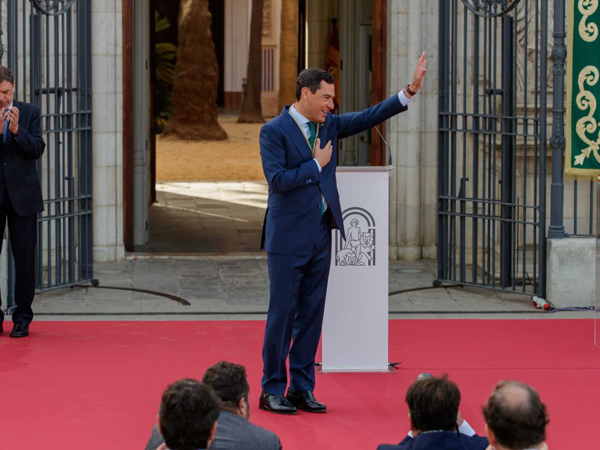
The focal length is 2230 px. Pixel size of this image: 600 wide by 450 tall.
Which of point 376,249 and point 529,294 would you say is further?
point 529,294

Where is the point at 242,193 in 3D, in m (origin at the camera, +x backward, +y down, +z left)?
(-32.88, -0.47, 0.84)

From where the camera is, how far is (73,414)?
36.0ft

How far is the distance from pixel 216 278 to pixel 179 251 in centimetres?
297

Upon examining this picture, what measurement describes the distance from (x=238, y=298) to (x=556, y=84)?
2.92 metres

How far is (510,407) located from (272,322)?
4170mm

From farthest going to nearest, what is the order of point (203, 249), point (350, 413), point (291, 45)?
point (291, 45)
point (203, 249)
point (350, 413)

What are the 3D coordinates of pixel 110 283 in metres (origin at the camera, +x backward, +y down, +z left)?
(-18.09, 0.47, 1.54)

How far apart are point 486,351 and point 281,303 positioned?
3067mm

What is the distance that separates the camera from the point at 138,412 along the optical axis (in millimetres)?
11077

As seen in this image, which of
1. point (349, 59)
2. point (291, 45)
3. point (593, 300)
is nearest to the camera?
point (593, 300)

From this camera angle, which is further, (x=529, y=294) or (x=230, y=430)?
(x=529, y=294)

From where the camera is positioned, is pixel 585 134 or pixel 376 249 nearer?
pixel 376 249

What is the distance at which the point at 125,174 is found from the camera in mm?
20516

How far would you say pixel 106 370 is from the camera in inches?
500

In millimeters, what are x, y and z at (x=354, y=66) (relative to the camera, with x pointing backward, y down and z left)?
(-26979, -1923, -654)

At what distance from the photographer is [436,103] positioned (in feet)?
66.1

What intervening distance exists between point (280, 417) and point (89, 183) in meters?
6.78

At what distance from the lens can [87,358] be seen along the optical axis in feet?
43.3

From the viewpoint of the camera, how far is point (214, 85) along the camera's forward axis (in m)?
57.4

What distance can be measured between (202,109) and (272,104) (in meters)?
12.4

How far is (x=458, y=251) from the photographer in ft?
65.2

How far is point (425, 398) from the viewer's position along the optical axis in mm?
7700
